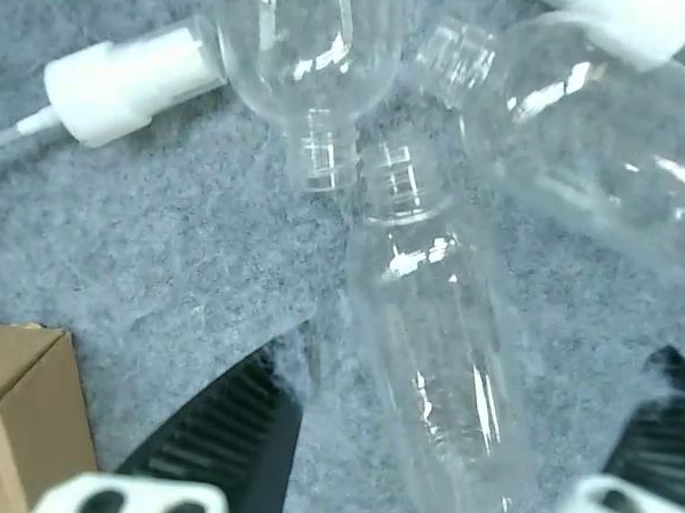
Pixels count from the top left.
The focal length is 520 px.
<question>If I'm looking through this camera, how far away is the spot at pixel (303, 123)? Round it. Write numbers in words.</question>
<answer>fifteen centimetres</answer>
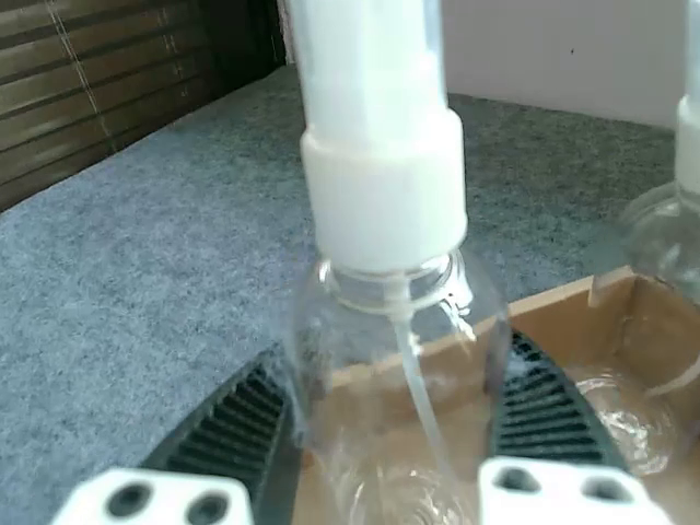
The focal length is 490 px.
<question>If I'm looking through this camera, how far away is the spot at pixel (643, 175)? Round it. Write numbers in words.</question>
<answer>twenty-eight centimetres</answer>
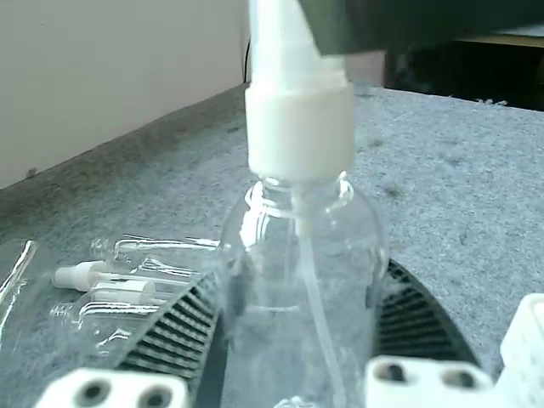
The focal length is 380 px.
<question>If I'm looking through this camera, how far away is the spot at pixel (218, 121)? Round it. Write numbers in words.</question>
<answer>fifty-five centimetres</answer>
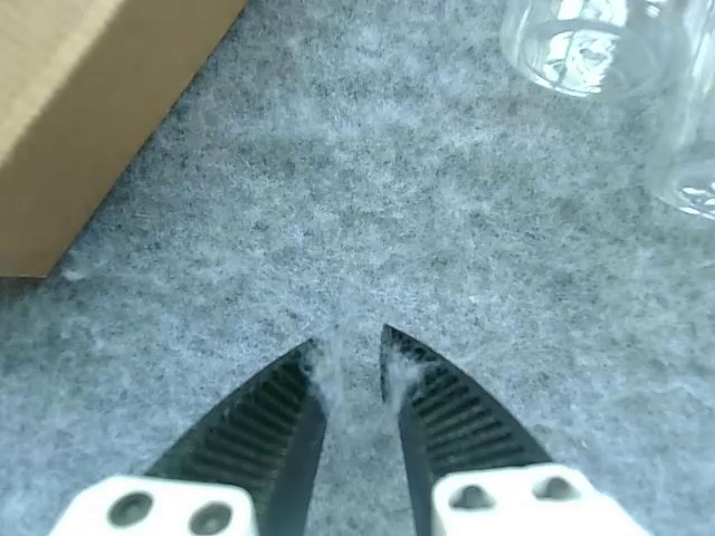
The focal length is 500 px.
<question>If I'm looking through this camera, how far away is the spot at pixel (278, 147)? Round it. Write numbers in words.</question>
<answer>fourteen centimetres</answer>
